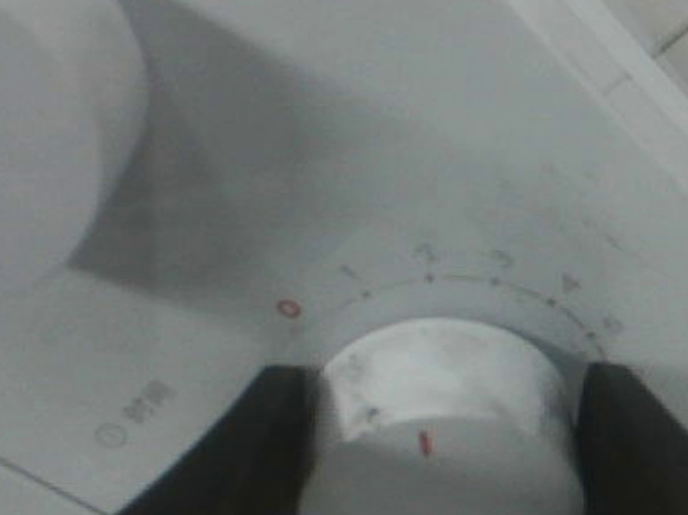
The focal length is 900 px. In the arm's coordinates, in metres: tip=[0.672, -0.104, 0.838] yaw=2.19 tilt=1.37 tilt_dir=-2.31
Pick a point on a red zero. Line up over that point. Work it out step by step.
Red zero: at (287, 307)
Spot straight below the gripper: (438, 436)
Gap right in the picture ≈ -0.001 m
Gap up in the picture ≈ 0.006 m
Picture right, in the arm's axes = (cos(yaw), sin(yaw)) = (cos(2.19), sin(2.19)) = (-0.580, 0.814)
Picture up, in the arm's axes = (-sin(yaw), cos(yaw)) = (-0.814, -0.580)
Move = gap right · picture right + gap up · picture up = -0.001 · (-0.580, 0.814) + 0.006 · (-0.814, -0.580) = (-0.004, -0.004) m
New position = tip + move = (0.672, -0.104) + (-0.004, -0.004) = (0.668, -0.108) m
Distance to move = √((-0.004)² + (-0.004)²) = 0.006 m
Lined up to begin with (within 0.02 m)? 0.006 < 0.02, so yes
